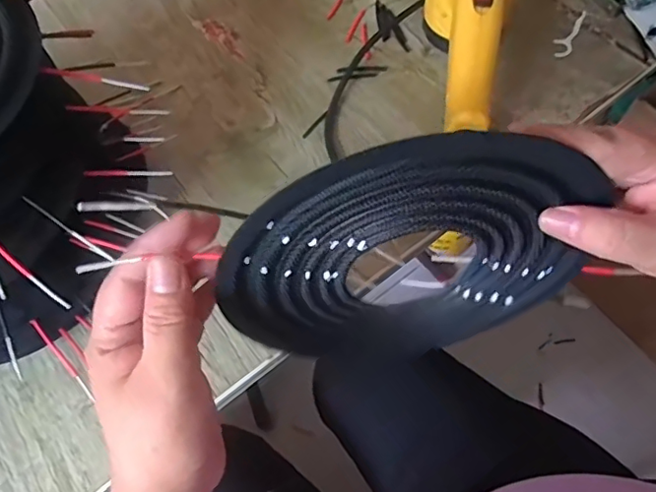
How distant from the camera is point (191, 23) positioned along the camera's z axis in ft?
1.716

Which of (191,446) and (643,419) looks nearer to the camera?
(191,446)

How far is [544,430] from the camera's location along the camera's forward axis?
521 mm

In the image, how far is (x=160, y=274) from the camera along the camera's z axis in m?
0.235

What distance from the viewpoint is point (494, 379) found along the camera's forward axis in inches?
41.72

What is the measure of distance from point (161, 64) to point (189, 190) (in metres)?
0.140

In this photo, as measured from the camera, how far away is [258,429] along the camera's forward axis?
3.294 ft

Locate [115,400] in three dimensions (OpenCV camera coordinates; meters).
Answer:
(-0.090, 0.066, 0.238)

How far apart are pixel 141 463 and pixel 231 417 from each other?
797mm

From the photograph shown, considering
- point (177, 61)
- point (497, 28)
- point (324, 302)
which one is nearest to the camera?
point (324, 302)

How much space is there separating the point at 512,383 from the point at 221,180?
2.670 ft

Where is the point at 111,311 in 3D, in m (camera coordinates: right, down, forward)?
(-0.097, 0.029, 0.250)

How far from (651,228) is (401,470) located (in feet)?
1.229

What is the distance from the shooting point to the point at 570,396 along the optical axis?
1.063m

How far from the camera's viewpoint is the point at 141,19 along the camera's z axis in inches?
20.68

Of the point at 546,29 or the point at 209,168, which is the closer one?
the point at 209,168

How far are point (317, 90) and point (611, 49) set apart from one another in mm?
268

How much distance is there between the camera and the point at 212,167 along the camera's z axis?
1.471ft

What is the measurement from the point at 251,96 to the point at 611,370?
0.916 meters

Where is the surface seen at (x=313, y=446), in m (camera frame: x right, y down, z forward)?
(-0.026, 0.362, 1.011)

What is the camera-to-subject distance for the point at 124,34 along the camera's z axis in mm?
511

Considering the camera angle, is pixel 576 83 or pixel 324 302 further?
pixel 576 83

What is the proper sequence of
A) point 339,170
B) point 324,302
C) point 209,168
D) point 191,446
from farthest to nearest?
point 209,168, point 324,302, point 191,446, point 339,170
